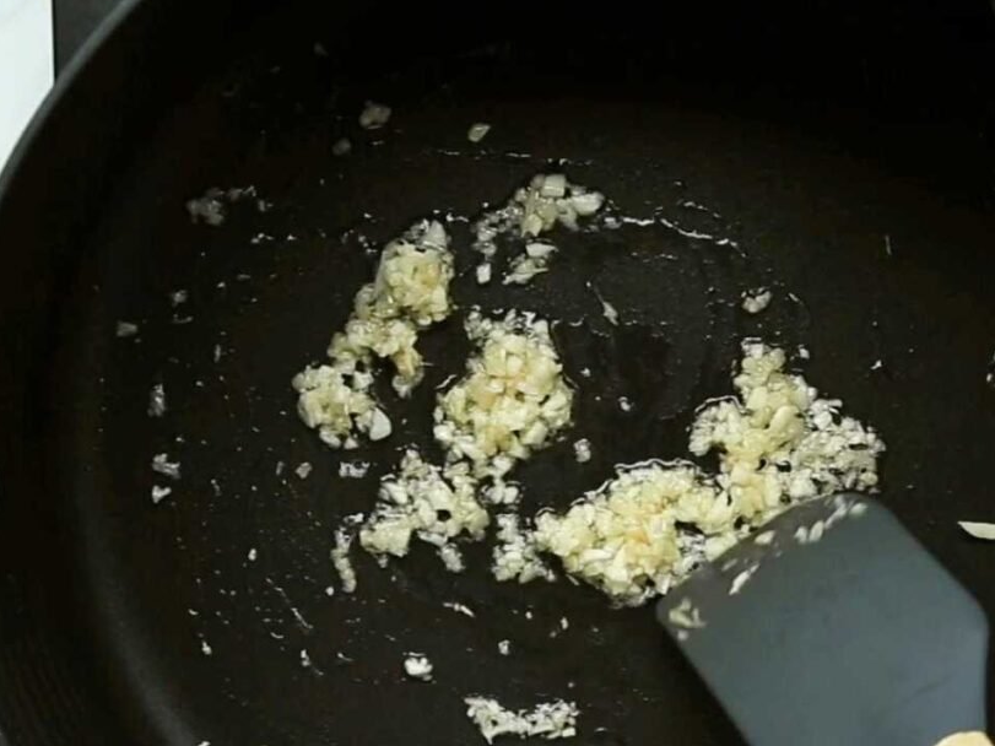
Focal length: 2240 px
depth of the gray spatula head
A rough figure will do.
about 53 centimetres

